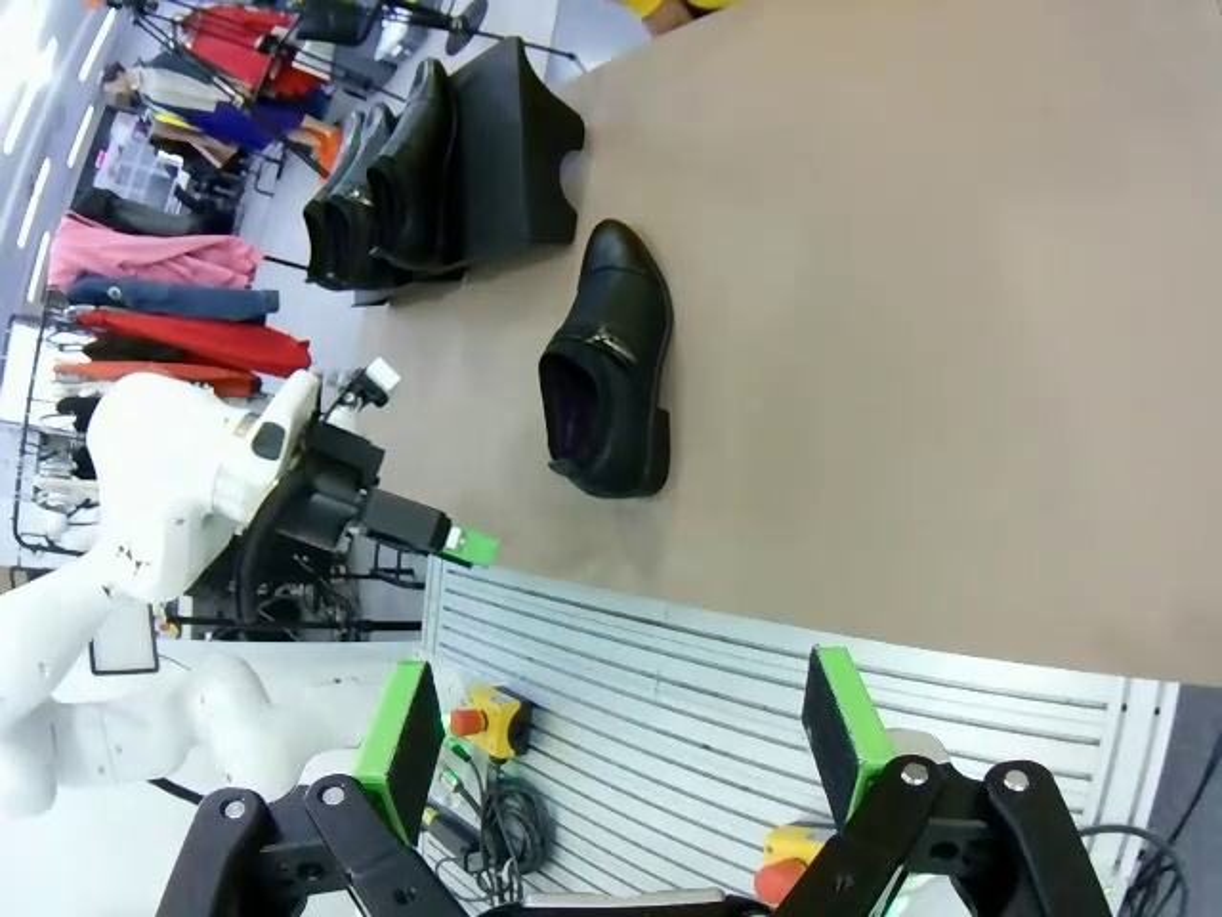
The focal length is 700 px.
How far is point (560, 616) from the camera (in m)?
0.890
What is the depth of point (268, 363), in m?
1.881
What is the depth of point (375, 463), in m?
0.517
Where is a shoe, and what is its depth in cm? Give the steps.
Position in the image: (600, 367)
Edge pixels: (543, 357), (663, 360)
Apparent size = √((663 − 543)² + (360 − 357)²) = 120 px
True size ≈ 10.3 cm
Depth = focal length × true size ÷ apparent size = 700 × 10.3 ÷ 120 = 60.1 cm
